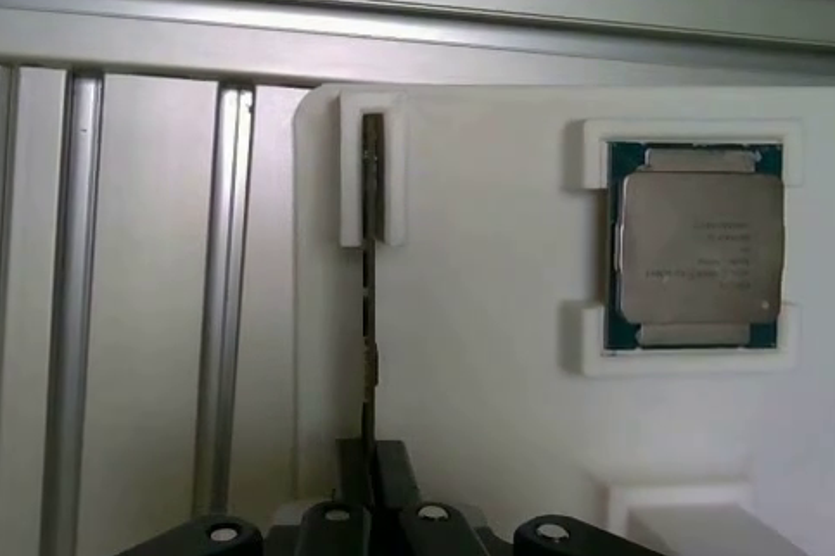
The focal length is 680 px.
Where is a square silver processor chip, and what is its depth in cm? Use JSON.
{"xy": [699, 233], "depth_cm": 16.5}
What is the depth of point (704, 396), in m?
0.179
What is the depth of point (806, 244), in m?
0.181
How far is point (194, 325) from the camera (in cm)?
18.1
